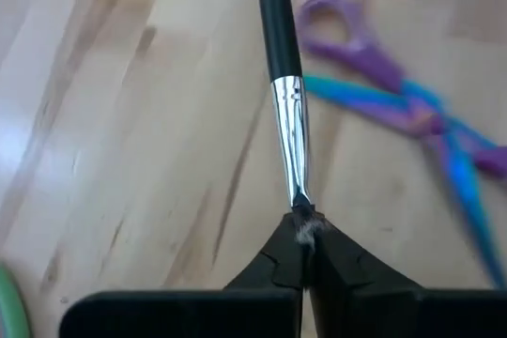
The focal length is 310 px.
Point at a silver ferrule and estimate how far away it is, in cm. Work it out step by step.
Position in the image: (287, 84)
Opposite edges: (286, 76), (303, 195)
Apparent span = √((303 − 286)² + (195 − 76)²) = 120 px
Real span ≈ 4.2 cm
Depth = focal length × real span ÷ apparent span = 310 × 4.2 ÷ 120 = 10.8 cm
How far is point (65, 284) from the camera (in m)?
0.156
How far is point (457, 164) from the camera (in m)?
0.141
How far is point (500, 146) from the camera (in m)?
0.140
